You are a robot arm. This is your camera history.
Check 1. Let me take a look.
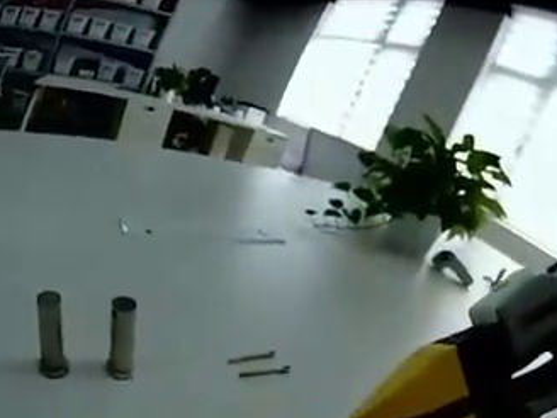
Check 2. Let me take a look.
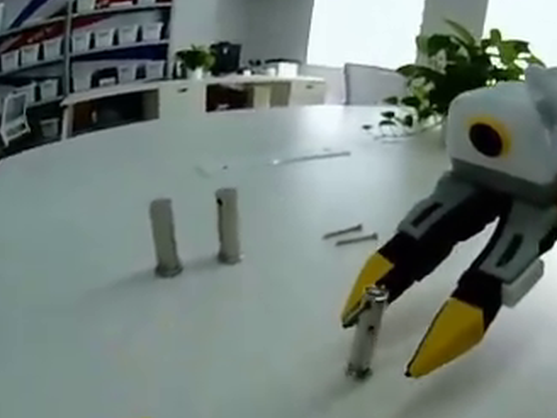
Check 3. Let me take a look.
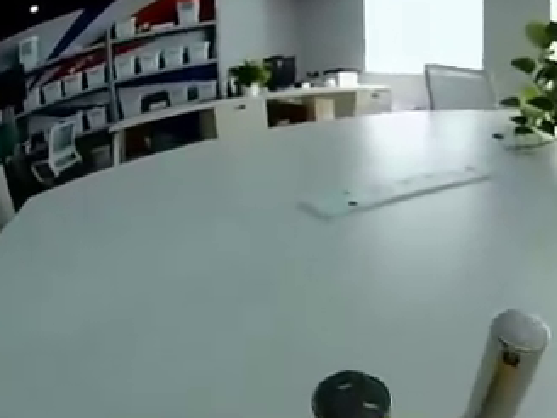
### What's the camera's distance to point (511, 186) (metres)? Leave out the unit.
0.39

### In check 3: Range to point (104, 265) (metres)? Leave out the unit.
0.31

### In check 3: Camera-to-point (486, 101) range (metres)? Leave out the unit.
1.53

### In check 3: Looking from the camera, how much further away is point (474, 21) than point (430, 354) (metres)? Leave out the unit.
2.33

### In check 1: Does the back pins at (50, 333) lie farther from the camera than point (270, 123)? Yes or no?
No

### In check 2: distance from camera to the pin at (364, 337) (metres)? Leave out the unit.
0.19

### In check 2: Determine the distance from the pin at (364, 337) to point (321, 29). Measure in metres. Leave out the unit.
4.42

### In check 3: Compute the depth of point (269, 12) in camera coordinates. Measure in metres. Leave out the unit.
4.87

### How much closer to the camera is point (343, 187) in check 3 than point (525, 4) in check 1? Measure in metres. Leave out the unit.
1.69

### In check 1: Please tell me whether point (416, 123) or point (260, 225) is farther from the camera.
point (416, 123)

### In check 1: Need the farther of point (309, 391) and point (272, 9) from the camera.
point (272, 9)

